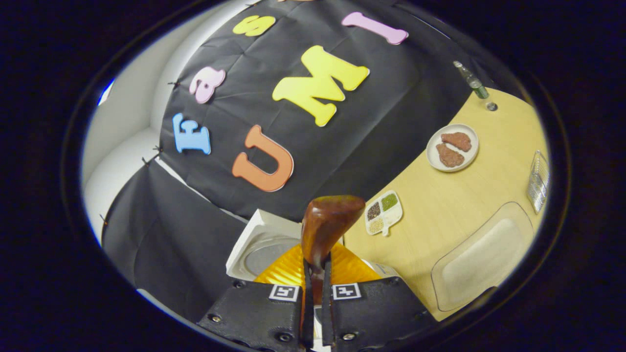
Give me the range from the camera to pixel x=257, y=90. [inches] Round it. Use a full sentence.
From the viewpoint of this photo, pixel x=257, y=90 is 22 inches away.
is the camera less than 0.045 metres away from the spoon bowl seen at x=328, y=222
No
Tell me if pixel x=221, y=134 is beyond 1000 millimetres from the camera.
No
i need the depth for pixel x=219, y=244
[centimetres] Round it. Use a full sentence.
The estimated depth of pixel x=219, y=244 from the camera is 74 centimetres.
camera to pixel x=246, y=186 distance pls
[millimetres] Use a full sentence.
Pixel x=246, y=186 appears at a camera distance of 772 millimetres.
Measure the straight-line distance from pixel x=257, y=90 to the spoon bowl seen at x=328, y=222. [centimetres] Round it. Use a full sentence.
Measured point to point, pixel x=257, y=90 and the spoon bowl seen at x=328, y=222 are 73 centimetres apart.
